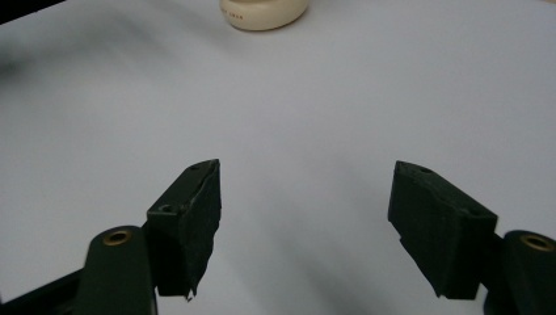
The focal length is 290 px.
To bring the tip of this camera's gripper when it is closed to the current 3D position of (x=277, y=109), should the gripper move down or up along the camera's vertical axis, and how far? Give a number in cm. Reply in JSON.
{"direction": "up", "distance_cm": 4.6}

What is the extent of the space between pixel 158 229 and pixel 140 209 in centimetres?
14.4

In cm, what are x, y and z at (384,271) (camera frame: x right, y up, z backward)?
(5.7, -6.0, -15.1)

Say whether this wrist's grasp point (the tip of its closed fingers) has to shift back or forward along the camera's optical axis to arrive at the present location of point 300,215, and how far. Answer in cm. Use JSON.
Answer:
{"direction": "forward", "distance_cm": 6.4}

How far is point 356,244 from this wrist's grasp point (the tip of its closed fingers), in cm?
7.4

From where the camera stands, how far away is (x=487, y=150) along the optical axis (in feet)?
0.610

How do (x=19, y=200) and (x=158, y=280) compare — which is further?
(x=19, y=200)

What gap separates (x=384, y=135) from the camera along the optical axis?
205 millimetres

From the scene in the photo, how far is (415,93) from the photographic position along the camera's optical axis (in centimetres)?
22.5

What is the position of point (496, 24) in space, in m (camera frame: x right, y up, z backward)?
(0.205, 0.125, -0.265)

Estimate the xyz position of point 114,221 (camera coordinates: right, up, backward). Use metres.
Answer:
(-0.111, -0.044, -0.193)

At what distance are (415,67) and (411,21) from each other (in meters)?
0.075

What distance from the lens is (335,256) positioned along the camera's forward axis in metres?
0.159

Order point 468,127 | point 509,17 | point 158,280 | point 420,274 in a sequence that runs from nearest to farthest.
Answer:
point 158,280
point 420,274
point 468,127
point 509,17

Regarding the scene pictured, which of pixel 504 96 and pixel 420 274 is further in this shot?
pixel 504 96

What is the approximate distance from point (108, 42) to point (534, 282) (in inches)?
16.66

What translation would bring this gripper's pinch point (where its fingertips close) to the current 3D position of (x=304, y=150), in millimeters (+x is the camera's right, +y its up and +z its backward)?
(11, 12, -94)

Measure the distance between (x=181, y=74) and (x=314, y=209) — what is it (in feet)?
0.650

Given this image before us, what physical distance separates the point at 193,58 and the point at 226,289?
0.236 metres

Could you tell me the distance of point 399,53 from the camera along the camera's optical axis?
0.259 m

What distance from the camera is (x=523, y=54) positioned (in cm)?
23.5

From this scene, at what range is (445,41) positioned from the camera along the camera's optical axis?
261mm

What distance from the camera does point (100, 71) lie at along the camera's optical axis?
0.311 m

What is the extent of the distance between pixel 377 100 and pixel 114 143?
220mm

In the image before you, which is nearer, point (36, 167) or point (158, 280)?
point (158, 280)

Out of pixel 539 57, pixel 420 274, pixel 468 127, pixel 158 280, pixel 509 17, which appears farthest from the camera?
pixel 509 17

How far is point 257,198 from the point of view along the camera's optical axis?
0.618ft
